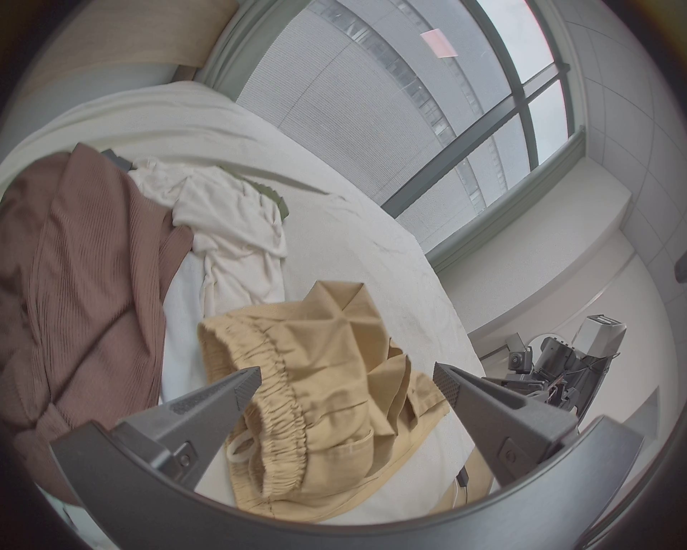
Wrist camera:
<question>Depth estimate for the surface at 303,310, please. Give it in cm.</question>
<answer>18.1</answer>
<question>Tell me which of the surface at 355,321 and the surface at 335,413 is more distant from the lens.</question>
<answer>surface at 355,321</answer>
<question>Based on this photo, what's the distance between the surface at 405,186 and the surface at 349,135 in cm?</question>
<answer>61.8</answer>
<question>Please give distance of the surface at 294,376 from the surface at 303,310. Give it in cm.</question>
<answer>7.4</answer>
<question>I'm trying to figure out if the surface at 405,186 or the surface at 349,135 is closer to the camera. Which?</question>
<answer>surface at 349,135</answer>
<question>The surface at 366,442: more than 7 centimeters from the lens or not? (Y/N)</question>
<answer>Y.</answer>
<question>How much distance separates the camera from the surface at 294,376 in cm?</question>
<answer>11.6</answer>
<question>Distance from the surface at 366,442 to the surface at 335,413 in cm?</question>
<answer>3.7</answer>
